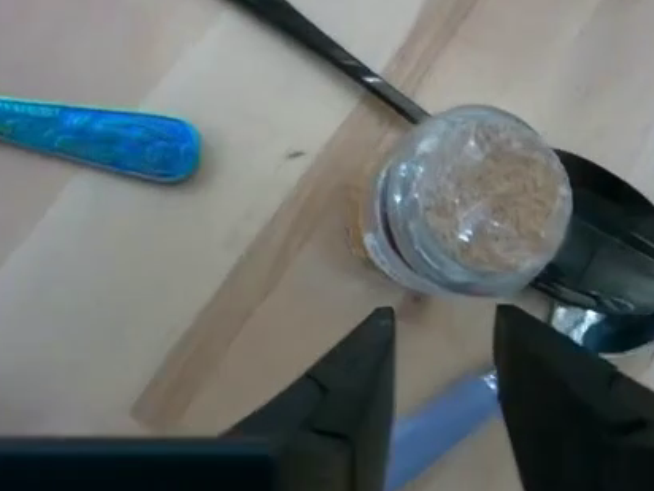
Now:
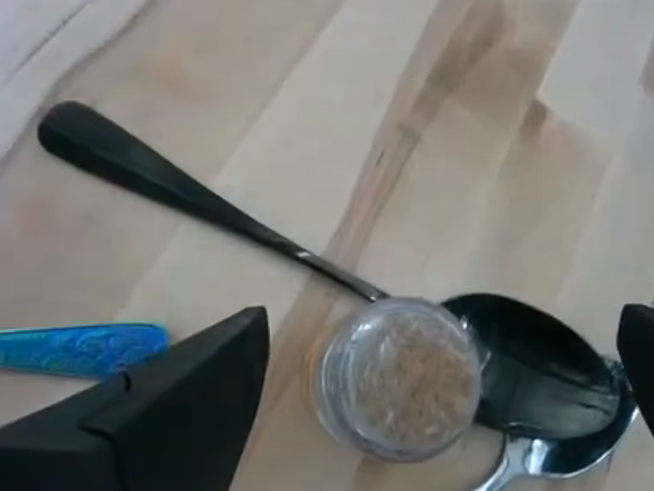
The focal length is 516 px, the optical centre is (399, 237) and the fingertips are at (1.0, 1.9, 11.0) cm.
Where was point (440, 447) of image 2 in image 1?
[516, 280]
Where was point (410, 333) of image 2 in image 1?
[497, 140]
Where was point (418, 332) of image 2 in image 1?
[507, 141]
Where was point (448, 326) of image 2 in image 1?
[542, 141]
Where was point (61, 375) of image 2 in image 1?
[73, 161]
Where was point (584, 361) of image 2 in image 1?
out of view
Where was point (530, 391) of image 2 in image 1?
[608, 260]
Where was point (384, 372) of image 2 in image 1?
[463, 181]
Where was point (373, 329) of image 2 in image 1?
[452, 132]
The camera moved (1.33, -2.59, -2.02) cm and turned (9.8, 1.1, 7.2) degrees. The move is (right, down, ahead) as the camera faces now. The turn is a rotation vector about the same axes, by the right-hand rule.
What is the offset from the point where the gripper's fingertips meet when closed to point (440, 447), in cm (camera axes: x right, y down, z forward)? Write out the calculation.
In image 1: (516, 280)
Lens distortion: small
With the camera's turn undone = (516, 280) rotated by (-9.8, -1.1, -7.2) degrees = (519, 355)
Disparity in y = 355 - 447 = -92 px
Pixels from centre = 355 - 237 = 118 px
Depth = (focal length · move down - pixels from centre · move ahead) / disparity = (516 · (-2.59) - 118 · (-2.02)) / (-92) = (-1336.44 - (-238.36)) / (-92) = -1098.08 / (-92) = 11.9 cm
Right of the camera = (x - centre x) · depth / focal length = (440 - 399) · 11.9 / 516 = 0.9 cm
Down from the camera = (y - centre y) · depth / focal length = (447 - 237) · 11.9 / 516 = 4.8 cm
From the fingertips = (right, down, depth) - fingertips = (0.9, 4.8, 11.9) - (1.0, 1.9, 11.0) = (-0.1, 2.9, 0.9) cm
Between the fingers? no
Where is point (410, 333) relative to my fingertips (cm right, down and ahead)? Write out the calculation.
In image 1: (497, 140)
Lens distortion: small
With the camera's turn undone = (497, 140) rotated by (-9.8, -1.1, -7.2) degrees = (478, 219)
Disparity in y = 219 - 333 = -114 px
Pixels from centre = 219 - 237 = -18 px
Depth = (focal length · move down - pixels from centre · move ahead) / disparity = (516 · (-2.59) - (-18) · (-2.02)) / (-114) = (-1336.44 - 36.36) / (-114) = -1372.8 / (-114) = 12.0 cm
Right of the camera = (x - centre x) · depth / focal length = (410 - 399) · 12.0 / 516 = 0.3 cm
Down from the camera = (y - centre y) · depth / focal length = (333 - 237) · 12.0 / 516 = 2.2 cm
From the fingertips = (right, down, depth) - fingertips = (0.3, 2.2, 12.0) - (1.0, 1.9, 11.0) = (-0.7, 0.3, 1.0) cm
Between the fingers? maybe
